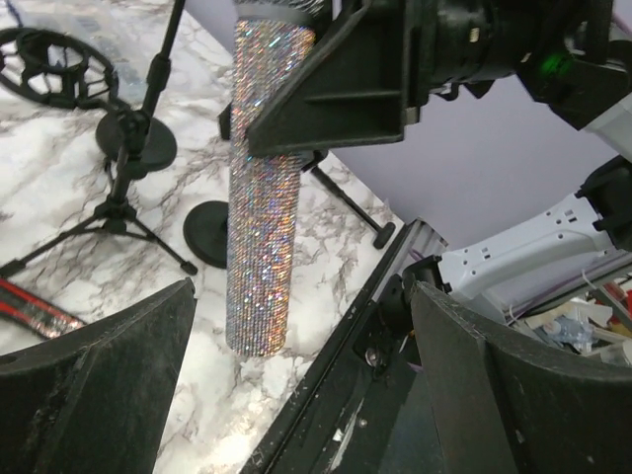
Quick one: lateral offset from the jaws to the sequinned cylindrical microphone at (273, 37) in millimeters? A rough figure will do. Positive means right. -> -14
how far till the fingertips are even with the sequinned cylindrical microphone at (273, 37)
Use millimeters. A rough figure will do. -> 103
